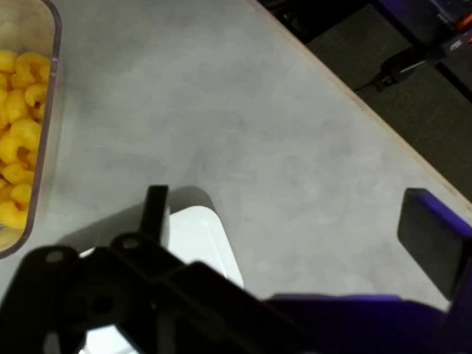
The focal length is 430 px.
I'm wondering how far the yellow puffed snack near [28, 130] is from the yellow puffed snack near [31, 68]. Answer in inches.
2.3 inches
